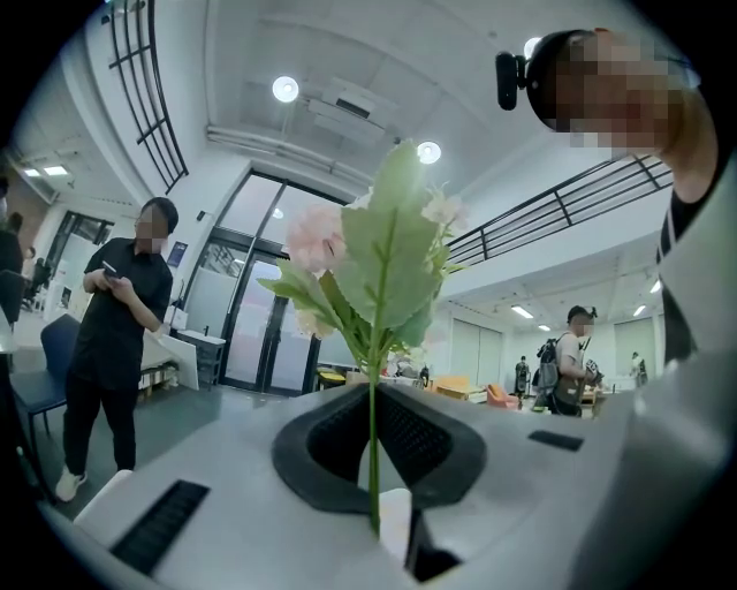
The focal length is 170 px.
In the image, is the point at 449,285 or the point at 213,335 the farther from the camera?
the point at 449,285

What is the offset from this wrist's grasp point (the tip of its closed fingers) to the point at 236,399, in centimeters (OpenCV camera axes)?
(-201.6, 148.5, 186.6)

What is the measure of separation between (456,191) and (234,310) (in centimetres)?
558.9

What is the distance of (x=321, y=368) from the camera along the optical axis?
3135 mm

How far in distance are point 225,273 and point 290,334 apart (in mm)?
1696

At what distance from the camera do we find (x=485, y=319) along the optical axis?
5.330 meters

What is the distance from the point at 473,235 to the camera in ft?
10.628

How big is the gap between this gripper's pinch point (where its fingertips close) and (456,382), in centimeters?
465.0

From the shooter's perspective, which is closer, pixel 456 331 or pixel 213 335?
pixel 213 335

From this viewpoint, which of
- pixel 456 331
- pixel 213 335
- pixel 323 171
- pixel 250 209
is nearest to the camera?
pixel 213 335

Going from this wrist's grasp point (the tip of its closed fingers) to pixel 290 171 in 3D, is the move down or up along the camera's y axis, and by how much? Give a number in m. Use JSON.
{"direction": "up", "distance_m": 2.925}

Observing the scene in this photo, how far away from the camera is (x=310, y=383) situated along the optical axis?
2934 millimetres

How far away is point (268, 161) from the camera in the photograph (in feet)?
9.892

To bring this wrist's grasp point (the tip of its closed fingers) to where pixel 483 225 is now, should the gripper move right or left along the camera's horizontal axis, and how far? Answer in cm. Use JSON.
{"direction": "right", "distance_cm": 224.9}

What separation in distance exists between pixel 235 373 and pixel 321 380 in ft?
5.072

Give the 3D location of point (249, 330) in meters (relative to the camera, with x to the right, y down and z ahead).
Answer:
(-2.151, 0.597, 2.669)

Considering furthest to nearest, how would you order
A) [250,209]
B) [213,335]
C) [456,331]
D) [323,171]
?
[456,331], [323,171], [250,209], [213,335]

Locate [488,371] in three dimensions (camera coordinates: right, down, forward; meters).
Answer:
(3.990, 2.561, 4.967)

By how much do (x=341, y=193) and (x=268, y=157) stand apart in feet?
6.417

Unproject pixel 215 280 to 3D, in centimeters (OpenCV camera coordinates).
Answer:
(-283.4, -28.9, 253.9)

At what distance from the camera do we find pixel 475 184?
3374mm

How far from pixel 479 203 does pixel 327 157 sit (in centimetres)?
356.1

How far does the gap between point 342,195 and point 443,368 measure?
16.546ft

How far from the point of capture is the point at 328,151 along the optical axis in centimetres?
349.5

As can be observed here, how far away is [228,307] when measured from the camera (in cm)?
254.5

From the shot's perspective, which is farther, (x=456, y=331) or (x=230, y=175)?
(x=456, y=331)

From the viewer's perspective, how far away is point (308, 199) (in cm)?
374.2
